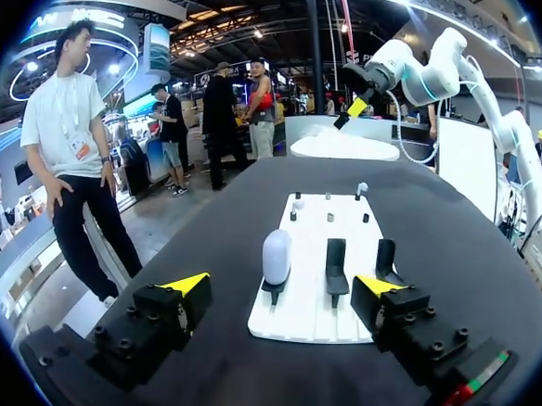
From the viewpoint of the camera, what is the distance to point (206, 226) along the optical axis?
1.081 feet

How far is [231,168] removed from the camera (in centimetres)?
305.8

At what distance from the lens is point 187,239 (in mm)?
294

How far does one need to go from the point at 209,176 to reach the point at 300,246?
2869 millimetres

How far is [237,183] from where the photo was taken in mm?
527

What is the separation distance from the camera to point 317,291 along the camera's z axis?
179 mm

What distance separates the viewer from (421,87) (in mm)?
317

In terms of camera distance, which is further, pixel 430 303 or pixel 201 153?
pixel 201 153

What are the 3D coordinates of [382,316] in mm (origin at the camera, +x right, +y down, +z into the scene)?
(46, 47, 61)

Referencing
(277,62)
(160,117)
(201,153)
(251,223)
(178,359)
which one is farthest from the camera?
(277,62)

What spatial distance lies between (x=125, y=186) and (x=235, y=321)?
308.4cm

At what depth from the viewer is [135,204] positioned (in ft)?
7.465

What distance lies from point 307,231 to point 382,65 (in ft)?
1.421

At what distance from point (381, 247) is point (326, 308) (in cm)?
8.9

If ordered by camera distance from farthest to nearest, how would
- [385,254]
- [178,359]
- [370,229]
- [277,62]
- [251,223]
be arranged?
1. [277,62]
2. [251,223]
3. [370,229]
4. [385,254]
5. [178,359]

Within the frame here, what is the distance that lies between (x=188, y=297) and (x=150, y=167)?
3.032 meters

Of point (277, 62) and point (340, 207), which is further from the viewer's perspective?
point (277, 62)

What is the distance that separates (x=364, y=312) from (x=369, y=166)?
23.52 inches

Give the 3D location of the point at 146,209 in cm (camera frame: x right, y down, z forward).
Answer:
(-155.8, 8.1, 207.8)

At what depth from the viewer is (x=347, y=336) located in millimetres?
127

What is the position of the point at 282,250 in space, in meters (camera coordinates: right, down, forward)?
(0.010, 0.043, 0.170)

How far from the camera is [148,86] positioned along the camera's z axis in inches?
111.26

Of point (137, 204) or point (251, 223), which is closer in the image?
point (251, 223)
